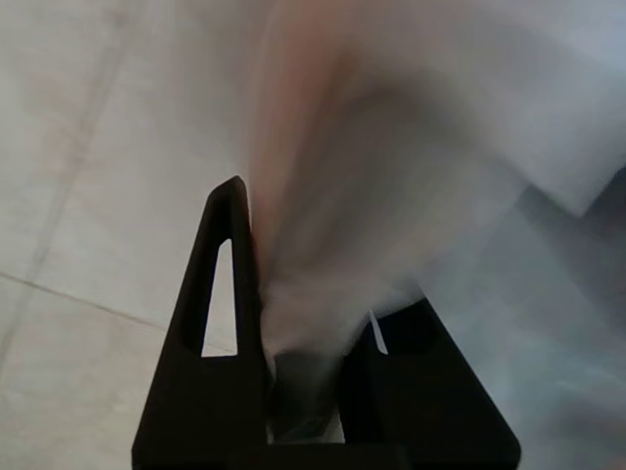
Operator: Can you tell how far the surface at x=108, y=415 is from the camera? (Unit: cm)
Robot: about 44.2 centimetres
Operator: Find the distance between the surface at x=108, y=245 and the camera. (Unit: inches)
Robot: about 14.5 inches
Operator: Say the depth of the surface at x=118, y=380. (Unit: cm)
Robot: about 42.7 centimetres
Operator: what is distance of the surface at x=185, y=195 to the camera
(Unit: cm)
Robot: about 36.5 centimetres
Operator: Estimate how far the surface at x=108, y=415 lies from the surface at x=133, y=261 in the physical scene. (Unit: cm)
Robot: about 15.7 centimetres
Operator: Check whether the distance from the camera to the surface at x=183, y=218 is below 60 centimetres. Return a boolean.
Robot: true
